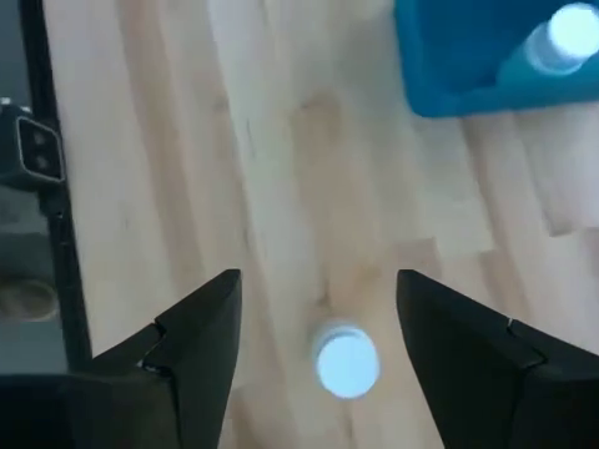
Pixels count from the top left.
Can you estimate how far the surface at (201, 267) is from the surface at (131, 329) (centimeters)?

Around 7.0 cm

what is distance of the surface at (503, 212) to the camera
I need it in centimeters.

Around 31.3 cm

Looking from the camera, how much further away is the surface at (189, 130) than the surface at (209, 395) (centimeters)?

Around 24.6 cm

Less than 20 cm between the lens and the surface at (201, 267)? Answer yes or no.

No

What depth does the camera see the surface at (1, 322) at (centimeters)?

Around 30.8 cm

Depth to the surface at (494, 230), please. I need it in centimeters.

Around 31.2 cm

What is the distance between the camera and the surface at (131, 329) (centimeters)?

Around 30.3 cm

